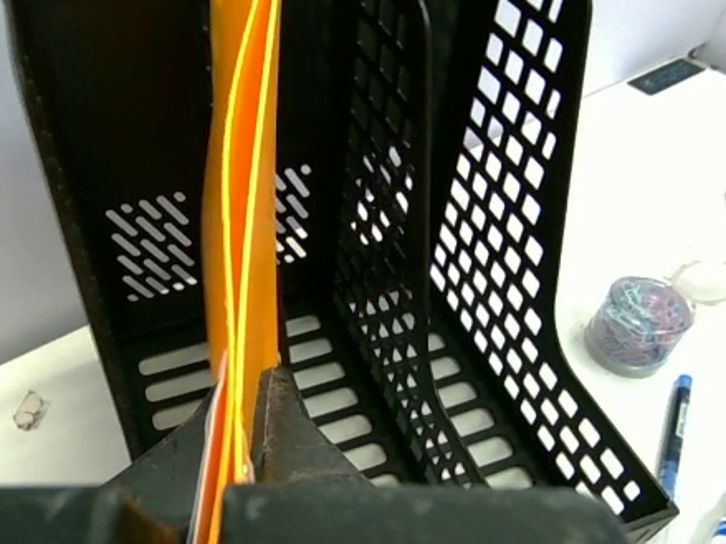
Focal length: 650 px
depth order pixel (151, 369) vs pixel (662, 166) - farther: pixel (662, 166)
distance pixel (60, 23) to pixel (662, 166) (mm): 588
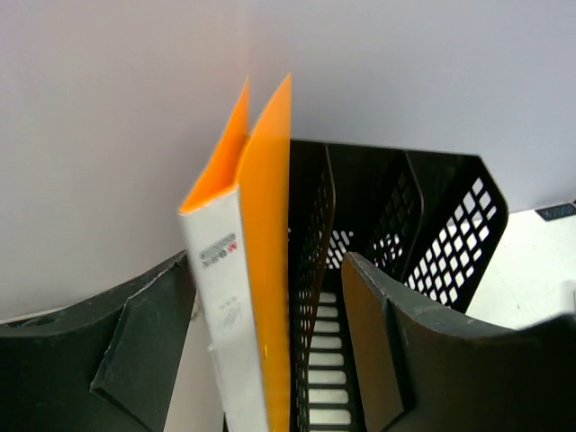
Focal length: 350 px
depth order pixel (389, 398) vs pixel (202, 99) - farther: pixel (202, 99)
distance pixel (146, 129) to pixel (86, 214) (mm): 129
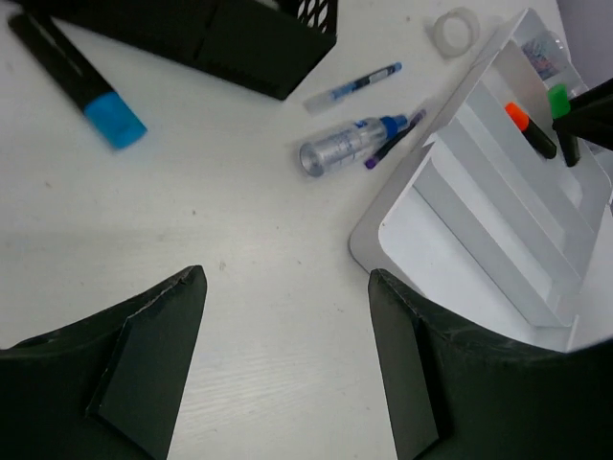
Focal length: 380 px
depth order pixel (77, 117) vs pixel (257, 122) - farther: pixel (257, 122)
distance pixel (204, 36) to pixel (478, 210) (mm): 341
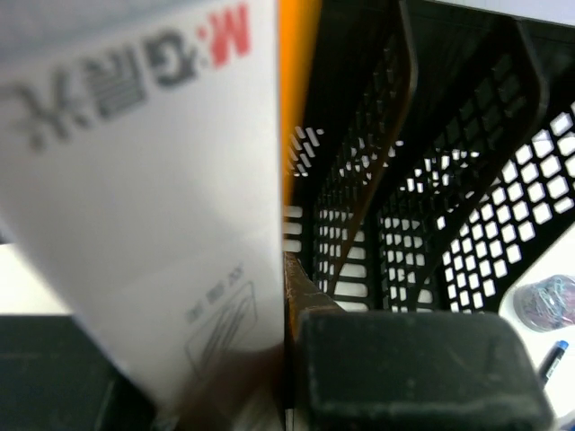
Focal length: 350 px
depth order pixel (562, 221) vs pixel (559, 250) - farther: pixel (559, 250)
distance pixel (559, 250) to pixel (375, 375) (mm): 593
